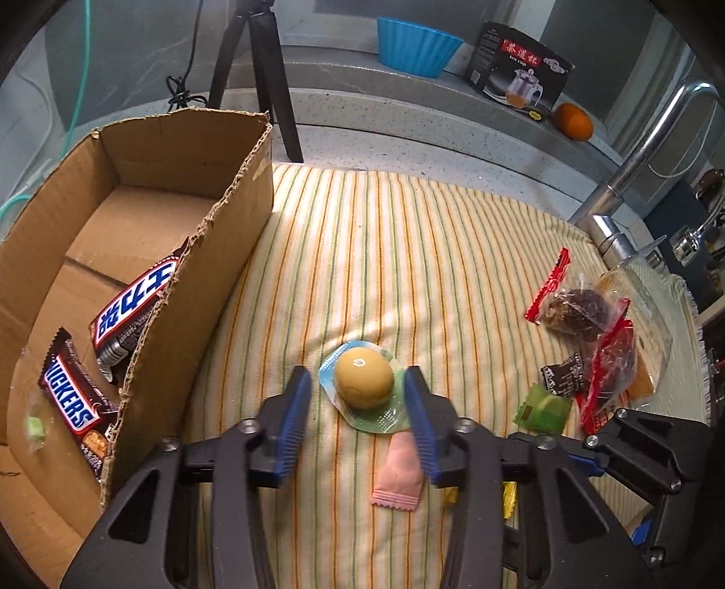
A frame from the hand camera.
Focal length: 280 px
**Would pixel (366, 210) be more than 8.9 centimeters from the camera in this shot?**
Yes.

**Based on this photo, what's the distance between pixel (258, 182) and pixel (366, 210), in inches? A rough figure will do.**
I'd say 3 inches.

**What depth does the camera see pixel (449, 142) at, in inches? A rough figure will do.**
Somewhere near 12 inches.

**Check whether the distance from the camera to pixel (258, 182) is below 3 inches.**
No.

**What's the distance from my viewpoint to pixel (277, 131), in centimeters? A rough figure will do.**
It's about 28 centimeters away.

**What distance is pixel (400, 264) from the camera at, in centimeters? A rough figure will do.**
Pixel (400, 264) sits about 16 centimeters away.

